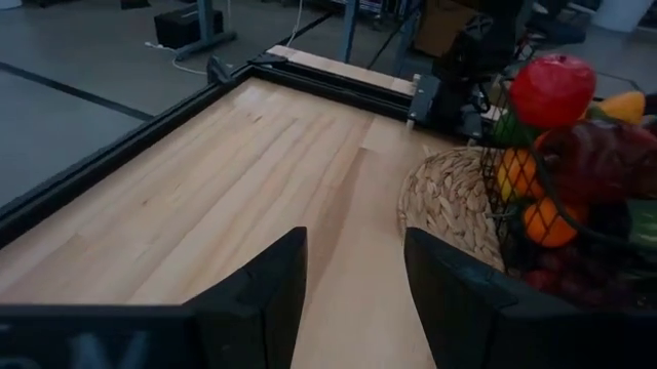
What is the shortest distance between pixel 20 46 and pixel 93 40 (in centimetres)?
45.4

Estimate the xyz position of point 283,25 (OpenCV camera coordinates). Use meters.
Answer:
(-0.510, -1.766, 3.589)

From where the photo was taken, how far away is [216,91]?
0.55 meters

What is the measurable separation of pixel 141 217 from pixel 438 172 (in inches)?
14.76

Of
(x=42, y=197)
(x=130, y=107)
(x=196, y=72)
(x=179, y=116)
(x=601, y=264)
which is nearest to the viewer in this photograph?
(x=601, y=264)

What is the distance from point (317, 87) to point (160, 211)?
1.196ft

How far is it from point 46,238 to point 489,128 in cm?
62.4

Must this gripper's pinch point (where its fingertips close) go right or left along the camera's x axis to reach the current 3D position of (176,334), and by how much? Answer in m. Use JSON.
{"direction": "left", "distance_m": 0.026}

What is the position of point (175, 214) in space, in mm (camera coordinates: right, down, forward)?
(-169, 29, 358)

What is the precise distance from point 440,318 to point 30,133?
228.0 centimetres

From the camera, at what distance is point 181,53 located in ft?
8.67

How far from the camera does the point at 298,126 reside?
530 mm

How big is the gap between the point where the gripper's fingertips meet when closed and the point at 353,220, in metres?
0.29

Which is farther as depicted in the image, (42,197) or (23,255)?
(42,197)

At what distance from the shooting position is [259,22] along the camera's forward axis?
3.52 m

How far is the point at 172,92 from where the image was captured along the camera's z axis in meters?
2.22

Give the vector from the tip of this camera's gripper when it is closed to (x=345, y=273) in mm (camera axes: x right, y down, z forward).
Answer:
(5, 68, 228)

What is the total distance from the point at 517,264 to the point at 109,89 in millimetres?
2518

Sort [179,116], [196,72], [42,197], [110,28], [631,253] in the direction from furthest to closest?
[110,28] > [196,72] > [179,116] > [42,197] > [631,253]

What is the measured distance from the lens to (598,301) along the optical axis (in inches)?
11.51

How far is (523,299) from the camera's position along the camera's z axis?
0.203 ft

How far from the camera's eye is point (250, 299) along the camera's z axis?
0.200 feet

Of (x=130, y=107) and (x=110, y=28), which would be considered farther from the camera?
(x=110, y=28)

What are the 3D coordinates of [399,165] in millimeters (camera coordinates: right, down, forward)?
(102, -33, 493)

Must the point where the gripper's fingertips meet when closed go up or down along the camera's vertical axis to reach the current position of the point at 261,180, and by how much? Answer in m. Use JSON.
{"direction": "up", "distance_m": 0.028}

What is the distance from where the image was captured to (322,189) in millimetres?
427

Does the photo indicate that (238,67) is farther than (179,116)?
Yes
